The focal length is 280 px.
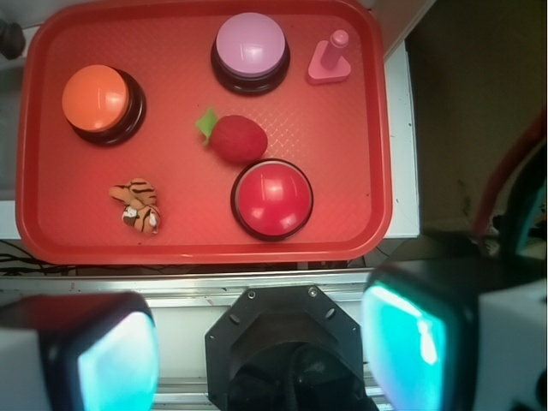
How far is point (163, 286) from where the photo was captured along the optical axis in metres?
0.286

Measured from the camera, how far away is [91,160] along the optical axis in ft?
0.985

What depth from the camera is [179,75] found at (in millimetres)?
310

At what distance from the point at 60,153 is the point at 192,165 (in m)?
0.149

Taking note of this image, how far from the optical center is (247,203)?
0.911ft

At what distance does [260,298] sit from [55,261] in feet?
0.712

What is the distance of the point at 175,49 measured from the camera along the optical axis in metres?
0.312

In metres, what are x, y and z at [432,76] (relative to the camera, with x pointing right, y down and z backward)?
(0.203, -0.156, -0.316)

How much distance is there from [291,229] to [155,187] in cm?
15.1

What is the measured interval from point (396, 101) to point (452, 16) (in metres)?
0.117

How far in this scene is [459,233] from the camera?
0.306m

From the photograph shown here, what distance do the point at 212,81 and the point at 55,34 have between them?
0.203 m

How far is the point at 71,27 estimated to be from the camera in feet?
1.014

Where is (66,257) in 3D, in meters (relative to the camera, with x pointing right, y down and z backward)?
(-0.201, 0.050, -0.282)

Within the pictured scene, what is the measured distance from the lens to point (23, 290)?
0.280m

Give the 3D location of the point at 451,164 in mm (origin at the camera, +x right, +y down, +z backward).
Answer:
(219, -51, -311)

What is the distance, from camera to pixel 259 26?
281 mm

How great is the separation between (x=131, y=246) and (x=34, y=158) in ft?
0.486
